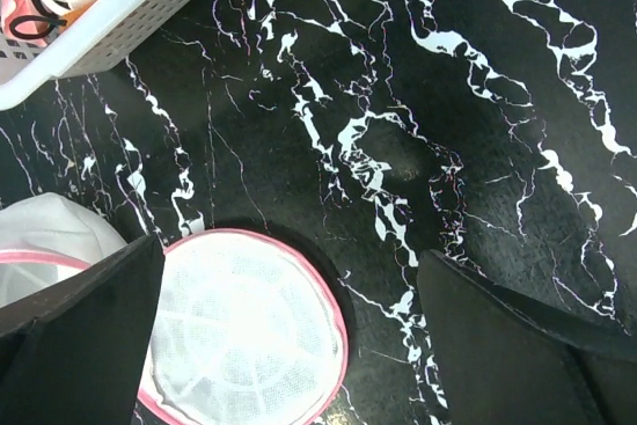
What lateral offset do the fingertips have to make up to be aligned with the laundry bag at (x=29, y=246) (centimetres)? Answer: 16.0 cm left
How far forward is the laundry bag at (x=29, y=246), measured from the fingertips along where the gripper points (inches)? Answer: Roughly 3.1 in
